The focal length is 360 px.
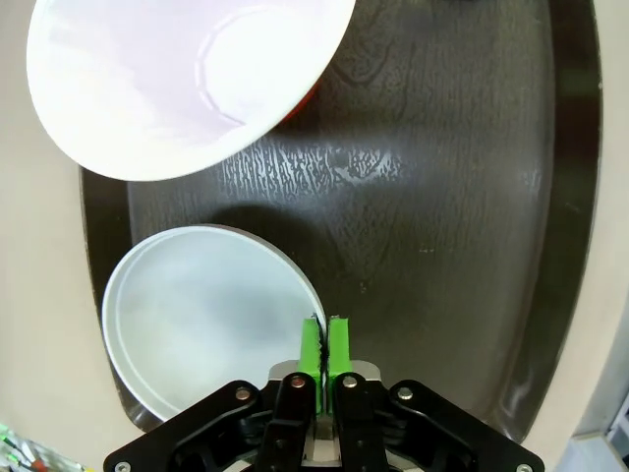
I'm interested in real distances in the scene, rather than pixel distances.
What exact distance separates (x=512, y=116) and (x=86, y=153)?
19.4 centimetres

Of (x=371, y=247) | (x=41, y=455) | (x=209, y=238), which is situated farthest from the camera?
(x=41, y=455)

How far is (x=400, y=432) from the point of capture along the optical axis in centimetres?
9.7

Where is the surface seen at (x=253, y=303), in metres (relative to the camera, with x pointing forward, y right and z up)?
(0.172, -0.031, -0.029)

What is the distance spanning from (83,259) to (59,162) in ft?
0.226

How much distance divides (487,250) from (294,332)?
0.380 ft

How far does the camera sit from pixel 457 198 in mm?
179

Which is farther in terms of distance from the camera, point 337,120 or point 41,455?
point 41,455

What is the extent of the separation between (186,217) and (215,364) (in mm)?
84

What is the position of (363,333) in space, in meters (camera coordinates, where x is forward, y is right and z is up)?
(0.205, 0.028, -0.053)

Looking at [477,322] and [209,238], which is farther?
[477,322]

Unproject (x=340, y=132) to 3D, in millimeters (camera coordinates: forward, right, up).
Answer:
(176, 13, 57)

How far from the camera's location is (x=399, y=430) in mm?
97

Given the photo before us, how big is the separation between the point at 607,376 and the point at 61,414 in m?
0.504

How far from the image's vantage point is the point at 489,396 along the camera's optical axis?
0.212m

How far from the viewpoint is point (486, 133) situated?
6.64 inches

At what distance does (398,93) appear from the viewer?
16.8 centimetres

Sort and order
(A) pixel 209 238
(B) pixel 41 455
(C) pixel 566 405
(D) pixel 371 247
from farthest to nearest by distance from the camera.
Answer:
(B) pixel 41 455 → (C) pixel 566 405 → (D) pixel 371 247 → (A) pixel 209 238

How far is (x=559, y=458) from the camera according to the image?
0.758 ft

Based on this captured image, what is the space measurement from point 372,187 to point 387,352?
0.328 ft

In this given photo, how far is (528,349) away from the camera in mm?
195

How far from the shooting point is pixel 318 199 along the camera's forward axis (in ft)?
0.610

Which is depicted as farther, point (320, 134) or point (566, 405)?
point (566, 405)
